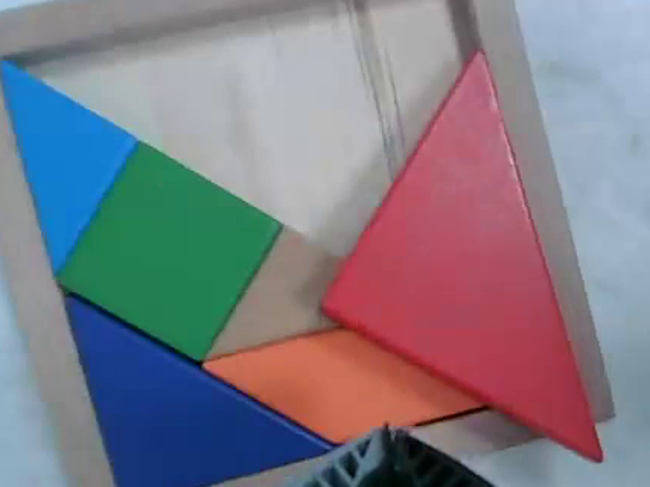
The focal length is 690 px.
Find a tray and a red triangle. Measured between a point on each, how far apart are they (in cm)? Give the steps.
Tray: at (37, 346), depth ≈ 15.2 cm
Red triangle: at (462, 282), depth ≈ 15.3 cm
Difference across the image ≈ 9.4 cm
Depth difference = 15.3 - 15.2 = 0.1 cm
Straight-line distance = sqrt(difference across the image^2 + depth difference^2) = sqrt(9.4^2 + 0.1^2) = 9.4 cm
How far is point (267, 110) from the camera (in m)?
0.150
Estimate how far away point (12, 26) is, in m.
0.148
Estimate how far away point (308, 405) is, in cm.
15.6
